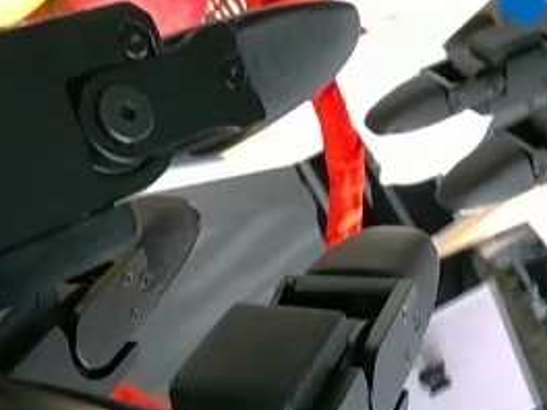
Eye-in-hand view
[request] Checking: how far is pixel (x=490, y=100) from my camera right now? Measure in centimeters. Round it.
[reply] about 35 centimeters
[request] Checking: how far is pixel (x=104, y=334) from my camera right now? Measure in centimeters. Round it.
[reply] about 13 centimeters
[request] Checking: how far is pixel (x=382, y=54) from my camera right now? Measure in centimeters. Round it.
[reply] about 58 centimeters
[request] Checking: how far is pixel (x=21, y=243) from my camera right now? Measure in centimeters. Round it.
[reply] about 8 centimeters
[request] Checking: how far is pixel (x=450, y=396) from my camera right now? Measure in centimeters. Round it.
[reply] about 162 centimeters
